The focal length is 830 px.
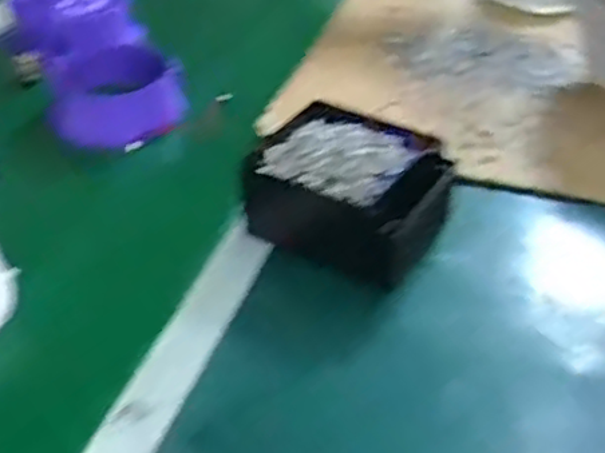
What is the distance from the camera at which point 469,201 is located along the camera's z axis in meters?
0.695

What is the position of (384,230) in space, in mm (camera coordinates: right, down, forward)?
(60, 3, 595)

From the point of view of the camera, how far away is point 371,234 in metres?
0.601

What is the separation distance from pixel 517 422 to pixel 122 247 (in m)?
0.463

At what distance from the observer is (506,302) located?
606 mm

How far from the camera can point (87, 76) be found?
815 millimetres

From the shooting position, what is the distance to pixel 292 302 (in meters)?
0.596

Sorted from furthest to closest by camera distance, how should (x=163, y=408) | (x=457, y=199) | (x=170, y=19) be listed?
(x=170, y=19), (x=457, y=199), (x=163, y=408)

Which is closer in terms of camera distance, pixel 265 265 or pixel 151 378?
pixel 151 378

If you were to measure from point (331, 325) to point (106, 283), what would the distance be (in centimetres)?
34.1

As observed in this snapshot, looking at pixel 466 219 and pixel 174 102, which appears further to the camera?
pixel 174 102

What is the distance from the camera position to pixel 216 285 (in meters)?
0.616

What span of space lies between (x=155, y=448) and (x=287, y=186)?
0.217m

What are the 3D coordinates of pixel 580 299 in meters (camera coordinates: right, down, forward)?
(0.206, 0.054, 0.606)

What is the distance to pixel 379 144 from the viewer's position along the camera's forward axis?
662 millimetres

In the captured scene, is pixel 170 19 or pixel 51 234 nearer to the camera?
pixel 51 234

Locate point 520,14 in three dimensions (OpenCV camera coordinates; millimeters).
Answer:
(282, -276, 1051)

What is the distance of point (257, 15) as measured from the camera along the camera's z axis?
1.222 meters

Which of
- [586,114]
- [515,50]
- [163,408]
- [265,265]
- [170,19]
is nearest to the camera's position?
[163,408]

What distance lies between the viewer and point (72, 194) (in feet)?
2.730

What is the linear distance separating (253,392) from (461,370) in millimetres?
140

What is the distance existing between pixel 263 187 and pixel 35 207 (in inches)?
11.30

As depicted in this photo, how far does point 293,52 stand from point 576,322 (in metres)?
0.724
